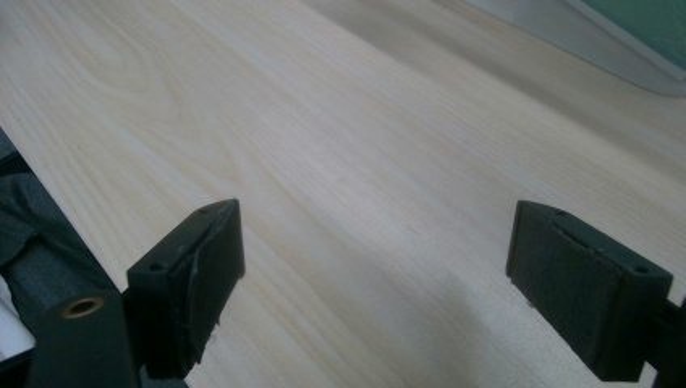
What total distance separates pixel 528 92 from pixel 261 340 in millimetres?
159

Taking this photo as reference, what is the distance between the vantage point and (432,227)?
0.461 feet

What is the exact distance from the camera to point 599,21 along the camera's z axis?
0.589ft

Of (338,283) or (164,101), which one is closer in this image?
(338,283)

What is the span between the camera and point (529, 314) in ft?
0.41

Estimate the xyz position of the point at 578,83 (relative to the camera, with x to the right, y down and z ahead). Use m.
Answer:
(0.112, -0.052, 0.165)

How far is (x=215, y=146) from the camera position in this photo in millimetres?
164

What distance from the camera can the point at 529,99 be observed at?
16.3cm

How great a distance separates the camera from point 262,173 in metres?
0.16

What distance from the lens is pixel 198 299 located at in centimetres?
6.9

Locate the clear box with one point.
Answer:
(601, 39)

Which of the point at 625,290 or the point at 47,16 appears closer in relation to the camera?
the point at 625,290

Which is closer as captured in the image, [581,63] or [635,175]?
[635,175]

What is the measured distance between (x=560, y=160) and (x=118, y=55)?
0.23 metres

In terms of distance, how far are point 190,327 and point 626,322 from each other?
0.08 meters

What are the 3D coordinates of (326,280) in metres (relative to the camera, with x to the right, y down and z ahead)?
(-0.006, 0.033, 0.135)

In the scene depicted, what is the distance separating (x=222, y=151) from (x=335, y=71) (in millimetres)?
68

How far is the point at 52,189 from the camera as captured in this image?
160mm
